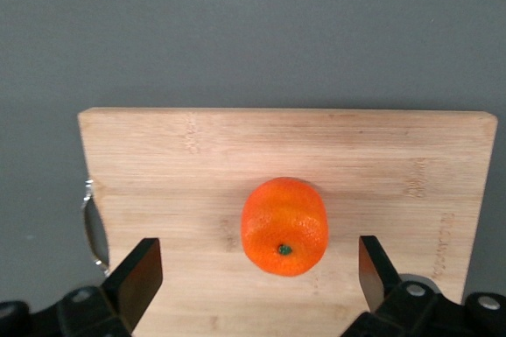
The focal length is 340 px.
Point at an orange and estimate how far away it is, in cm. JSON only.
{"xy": [284, 229], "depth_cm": 23.1}
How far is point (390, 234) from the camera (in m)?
0.292
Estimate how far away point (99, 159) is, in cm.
28.3
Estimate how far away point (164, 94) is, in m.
0.277
